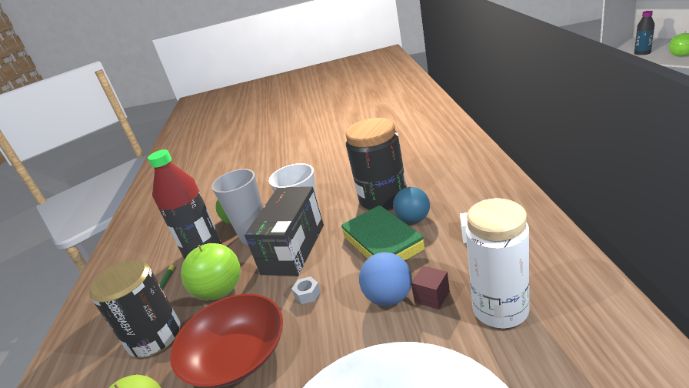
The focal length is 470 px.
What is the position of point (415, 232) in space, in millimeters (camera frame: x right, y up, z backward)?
(102, -55, -668)

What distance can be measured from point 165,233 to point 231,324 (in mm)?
322

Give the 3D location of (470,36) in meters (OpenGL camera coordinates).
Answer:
(0.316, 0.392, -1.162)

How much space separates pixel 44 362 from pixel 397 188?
565 millimetres

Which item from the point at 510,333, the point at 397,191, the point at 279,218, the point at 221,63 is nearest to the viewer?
the point at 510,333

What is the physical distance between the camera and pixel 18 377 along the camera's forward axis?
1.62 meters

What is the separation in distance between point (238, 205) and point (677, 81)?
59.6 centimetres

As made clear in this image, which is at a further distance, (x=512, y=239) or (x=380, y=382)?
(x=380, y=382)

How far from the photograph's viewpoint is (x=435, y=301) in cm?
56.5

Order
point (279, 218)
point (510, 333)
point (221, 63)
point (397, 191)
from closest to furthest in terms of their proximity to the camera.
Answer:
point (510, 333) < point (279, 218) < point (397, 191) < point (221, 63)

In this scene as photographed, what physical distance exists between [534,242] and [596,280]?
0.319 feet

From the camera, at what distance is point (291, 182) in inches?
32.52

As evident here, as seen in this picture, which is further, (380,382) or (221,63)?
(221,63)

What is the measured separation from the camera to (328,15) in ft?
5.04

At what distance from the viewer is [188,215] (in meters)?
0.70

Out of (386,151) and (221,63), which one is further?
(221,63)

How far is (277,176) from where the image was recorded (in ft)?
2.65

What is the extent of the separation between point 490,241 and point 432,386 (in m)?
0.16

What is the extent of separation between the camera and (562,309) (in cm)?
53.2

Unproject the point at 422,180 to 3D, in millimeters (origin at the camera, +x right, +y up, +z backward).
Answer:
(139, 24, -830)

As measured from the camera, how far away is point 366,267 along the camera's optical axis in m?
0.57

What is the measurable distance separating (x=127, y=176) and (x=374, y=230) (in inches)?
53.49

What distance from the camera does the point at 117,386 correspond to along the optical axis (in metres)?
0.48
